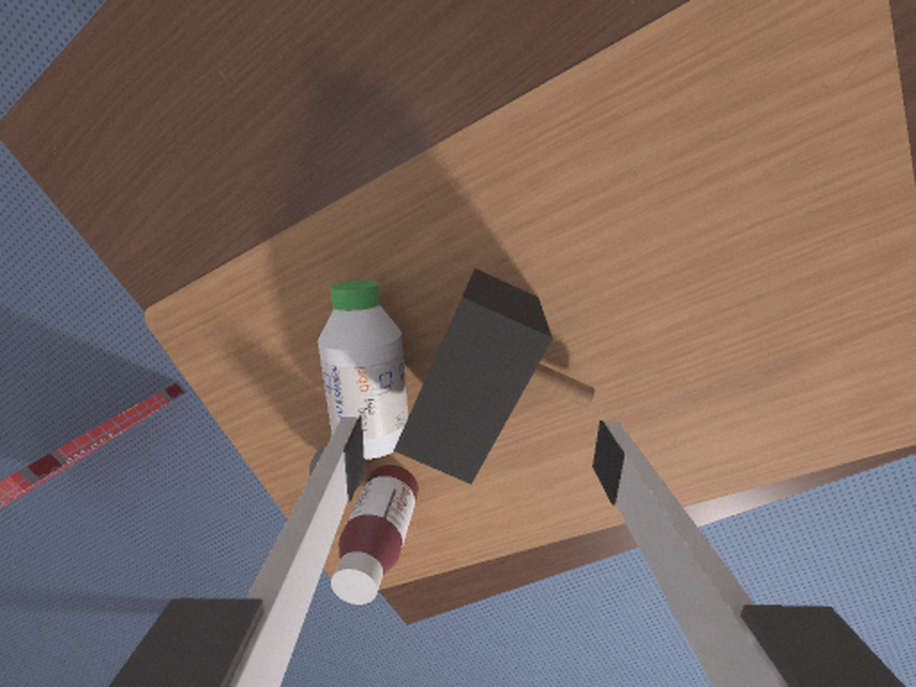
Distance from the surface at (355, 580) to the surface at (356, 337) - 15.2 centimetres
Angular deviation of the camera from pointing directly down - 21 deg
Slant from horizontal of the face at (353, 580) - 1 deg
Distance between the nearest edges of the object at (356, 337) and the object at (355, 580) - 4.4 centimetres
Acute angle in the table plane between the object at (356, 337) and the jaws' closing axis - 87 deg
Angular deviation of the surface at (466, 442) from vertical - 90 deg
